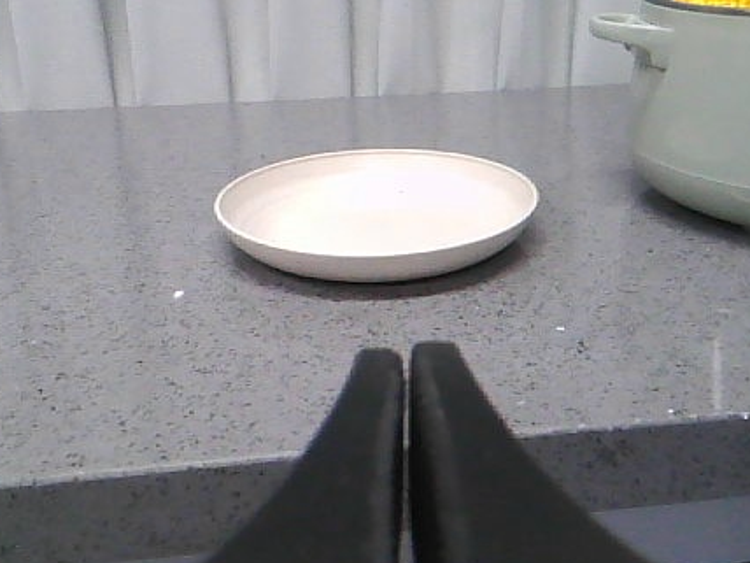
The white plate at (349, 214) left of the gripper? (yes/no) Yes.
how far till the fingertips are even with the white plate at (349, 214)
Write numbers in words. Forty-two centimetres.
